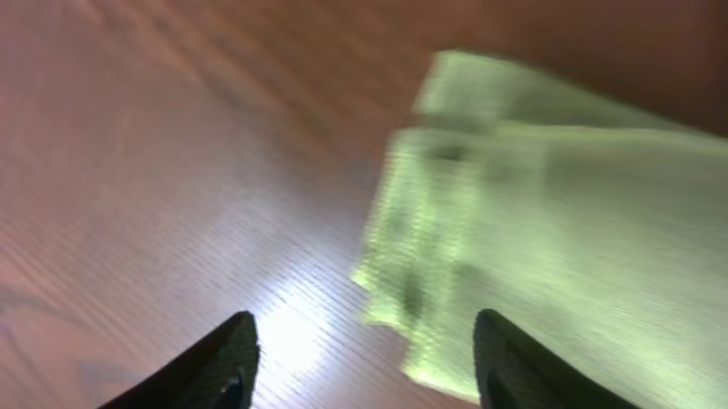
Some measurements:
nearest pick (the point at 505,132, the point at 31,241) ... the point at 505,132
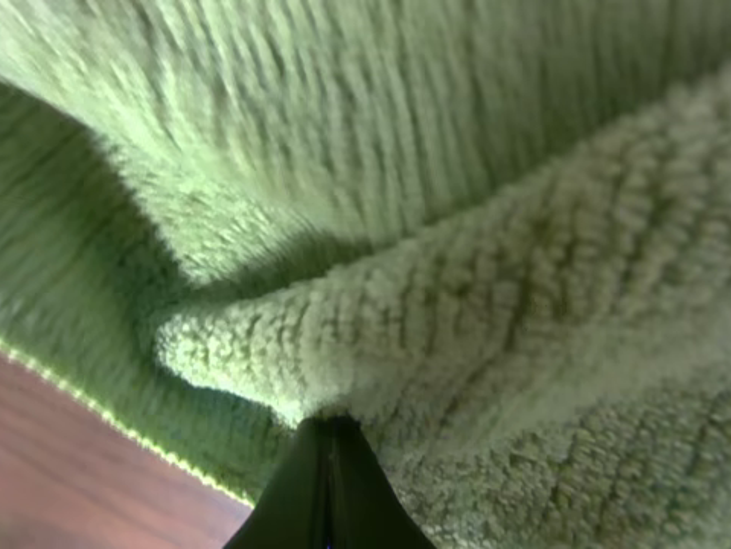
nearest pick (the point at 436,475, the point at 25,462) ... the point at 436,475
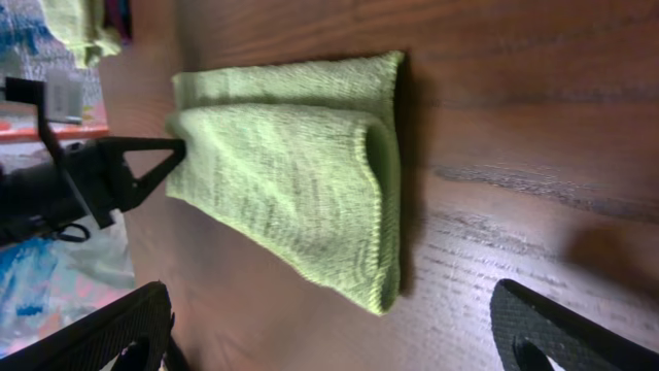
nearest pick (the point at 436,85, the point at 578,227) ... the point at 578,227
